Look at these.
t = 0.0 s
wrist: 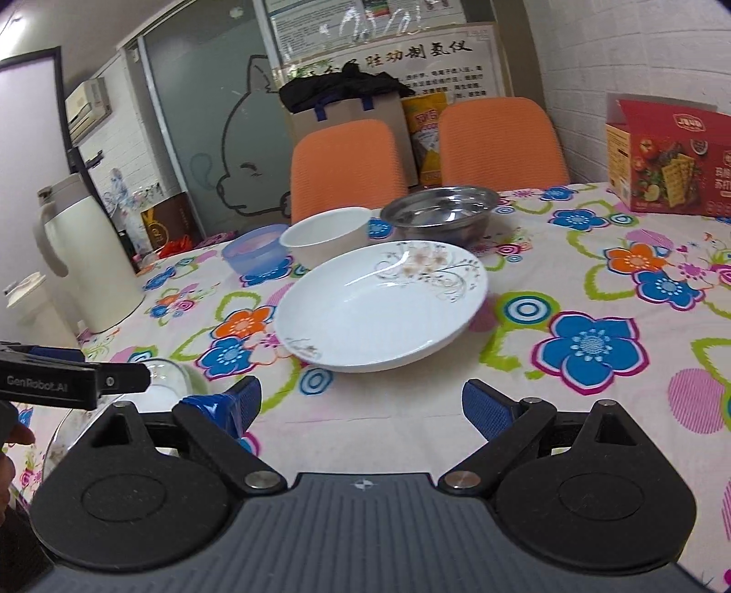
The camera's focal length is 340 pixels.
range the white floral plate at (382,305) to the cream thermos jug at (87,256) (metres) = 0.461
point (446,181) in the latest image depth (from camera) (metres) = 0.909
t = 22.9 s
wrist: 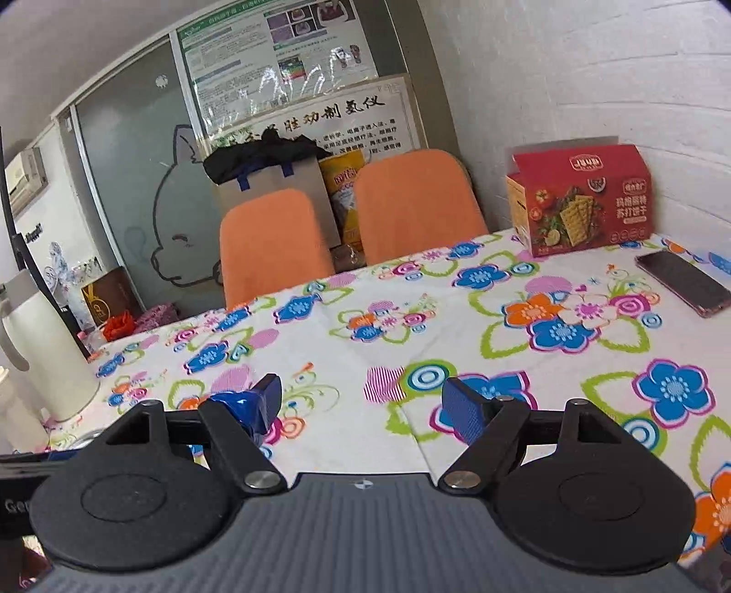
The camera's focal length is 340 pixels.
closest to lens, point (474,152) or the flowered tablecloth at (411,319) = flowered tablecloth at (411,319)
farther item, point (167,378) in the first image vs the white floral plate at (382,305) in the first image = white floral plate at (382,305) in the first image
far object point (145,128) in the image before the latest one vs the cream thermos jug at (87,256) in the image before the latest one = point (145,128) in the image before the latest one
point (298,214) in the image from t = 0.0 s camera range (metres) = 1.034
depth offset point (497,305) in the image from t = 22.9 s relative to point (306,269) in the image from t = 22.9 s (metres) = -0.608
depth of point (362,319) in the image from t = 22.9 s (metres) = 0.461
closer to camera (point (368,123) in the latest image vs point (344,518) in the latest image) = point (344,518) in the latest image
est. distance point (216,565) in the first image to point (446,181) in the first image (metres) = 0.983
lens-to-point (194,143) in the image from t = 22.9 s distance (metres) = 1.334
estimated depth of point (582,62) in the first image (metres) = 0.677
